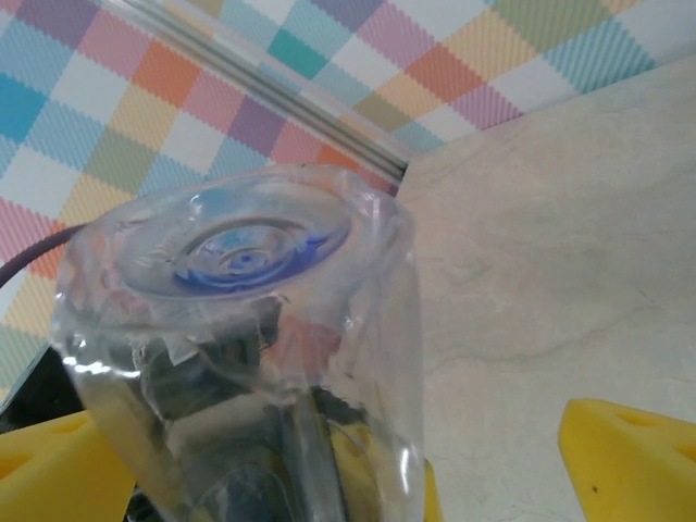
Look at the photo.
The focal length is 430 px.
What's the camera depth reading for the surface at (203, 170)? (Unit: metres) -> 0.763m.
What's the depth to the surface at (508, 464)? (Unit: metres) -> 0.402m.
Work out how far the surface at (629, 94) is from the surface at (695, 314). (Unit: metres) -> 0.268m.
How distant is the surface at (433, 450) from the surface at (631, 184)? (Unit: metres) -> 0.353m.
